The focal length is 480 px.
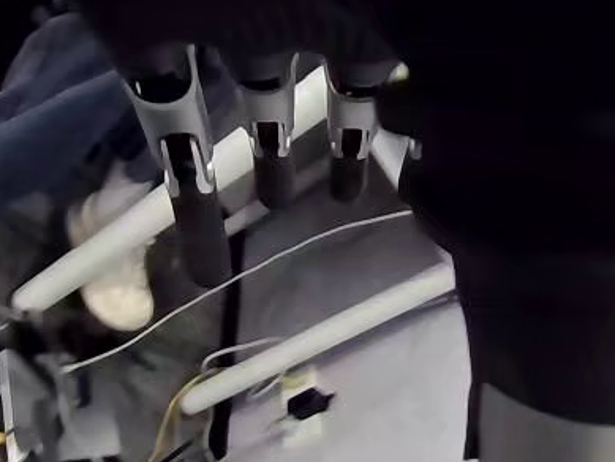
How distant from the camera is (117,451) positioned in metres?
0.736

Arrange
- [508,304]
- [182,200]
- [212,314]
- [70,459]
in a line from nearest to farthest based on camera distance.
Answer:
[508,304] < [182,200] < [70,459] < [212,314]

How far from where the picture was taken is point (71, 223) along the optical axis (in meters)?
0.845

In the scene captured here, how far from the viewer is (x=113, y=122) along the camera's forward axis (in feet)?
2.196

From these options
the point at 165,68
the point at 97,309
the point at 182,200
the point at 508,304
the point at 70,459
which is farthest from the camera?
the point at 97,309

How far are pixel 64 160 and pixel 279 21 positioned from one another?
0.680 meters

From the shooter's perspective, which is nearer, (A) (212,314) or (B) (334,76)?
(B) (334,76)

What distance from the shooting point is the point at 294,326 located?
1.057 meters

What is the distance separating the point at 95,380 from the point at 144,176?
348 millimetres

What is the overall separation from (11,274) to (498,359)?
0.942 m

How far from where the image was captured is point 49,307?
0.818 metres

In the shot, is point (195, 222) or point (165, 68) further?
point (195, 222)

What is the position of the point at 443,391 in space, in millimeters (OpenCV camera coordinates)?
(218, 256, 728)

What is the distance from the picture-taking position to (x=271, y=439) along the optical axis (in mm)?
870

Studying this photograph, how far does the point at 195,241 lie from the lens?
136 mm

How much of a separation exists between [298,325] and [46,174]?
57.8 cm

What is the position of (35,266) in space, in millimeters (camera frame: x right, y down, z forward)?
(-488, 68, 892)

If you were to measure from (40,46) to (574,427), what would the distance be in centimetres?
76.7

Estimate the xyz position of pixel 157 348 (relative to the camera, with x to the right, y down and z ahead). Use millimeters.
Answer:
(-309, 247, 992)

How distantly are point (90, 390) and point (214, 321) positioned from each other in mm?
453

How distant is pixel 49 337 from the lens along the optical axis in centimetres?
76.9

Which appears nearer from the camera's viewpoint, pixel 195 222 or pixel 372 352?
pixel 195 222

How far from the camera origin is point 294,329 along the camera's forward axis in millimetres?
1048
